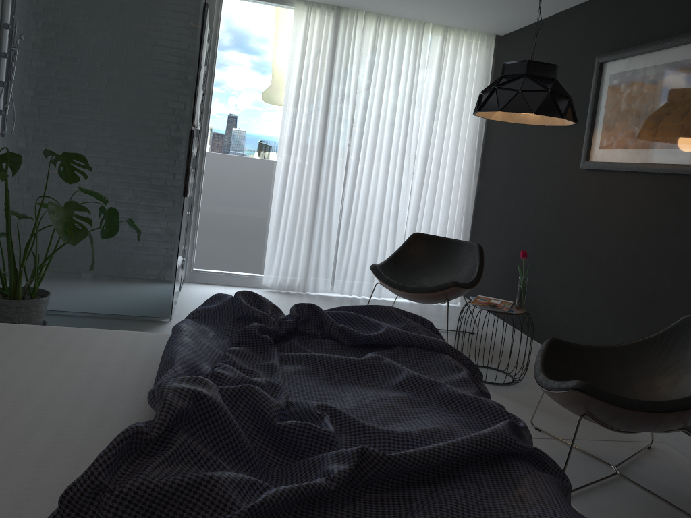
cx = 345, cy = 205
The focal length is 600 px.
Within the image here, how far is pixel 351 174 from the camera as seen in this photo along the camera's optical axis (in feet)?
17.3

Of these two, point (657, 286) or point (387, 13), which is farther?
point (387, 13)

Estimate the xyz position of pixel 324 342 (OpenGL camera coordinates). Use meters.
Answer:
(-0.07, -0.47, -2.07)

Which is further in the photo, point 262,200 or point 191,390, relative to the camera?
point 262,200

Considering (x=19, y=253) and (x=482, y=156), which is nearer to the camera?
(x=19, y=253)

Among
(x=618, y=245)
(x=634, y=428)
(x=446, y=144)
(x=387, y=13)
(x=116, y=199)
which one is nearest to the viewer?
(x=634, y=428)

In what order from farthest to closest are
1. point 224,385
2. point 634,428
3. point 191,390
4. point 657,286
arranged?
point 657,286
point 634,428
point 224,385
point 191,390

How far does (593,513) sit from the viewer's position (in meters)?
2.21

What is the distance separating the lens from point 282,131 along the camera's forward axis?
5074mm

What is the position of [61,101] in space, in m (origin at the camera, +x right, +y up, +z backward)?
(-1.75, 0.64, -3.68)

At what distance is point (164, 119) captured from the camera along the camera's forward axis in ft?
12.5

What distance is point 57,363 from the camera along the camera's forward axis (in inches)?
73.7

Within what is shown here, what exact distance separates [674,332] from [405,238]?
2.82 m

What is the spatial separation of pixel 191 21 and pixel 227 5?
52.8 inches

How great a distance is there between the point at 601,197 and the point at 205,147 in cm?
311

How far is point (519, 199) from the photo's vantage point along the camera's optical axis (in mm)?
4676

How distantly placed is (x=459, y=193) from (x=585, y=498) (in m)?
3.40

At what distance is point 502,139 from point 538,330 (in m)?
1.69

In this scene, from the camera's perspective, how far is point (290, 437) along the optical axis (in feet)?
4.42

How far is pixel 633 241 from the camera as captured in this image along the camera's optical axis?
3341mm

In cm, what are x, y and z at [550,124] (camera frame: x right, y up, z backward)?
(127, 51, -370)

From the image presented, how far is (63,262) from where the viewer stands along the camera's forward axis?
377cm

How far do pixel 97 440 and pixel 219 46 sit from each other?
13.5 ft
